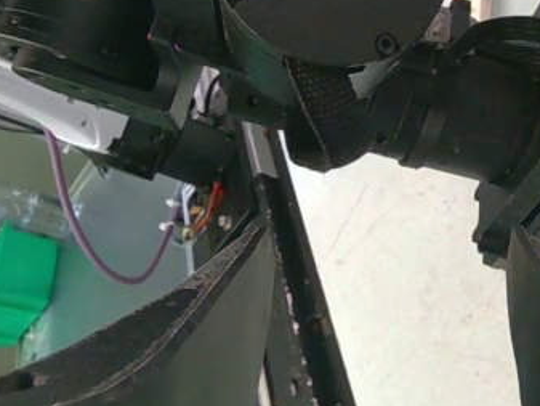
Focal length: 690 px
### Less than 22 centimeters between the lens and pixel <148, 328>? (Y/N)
Y.

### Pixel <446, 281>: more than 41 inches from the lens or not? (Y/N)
N.

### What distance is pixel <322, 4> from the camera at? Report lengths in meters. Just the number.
0.156

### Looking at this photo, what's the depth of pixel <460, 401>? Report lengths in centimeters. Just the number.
38.6

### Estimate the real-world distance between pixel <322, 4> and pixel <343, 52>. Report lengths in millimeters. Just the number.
12

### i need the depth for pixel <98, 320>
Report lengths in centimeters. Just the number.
87.2

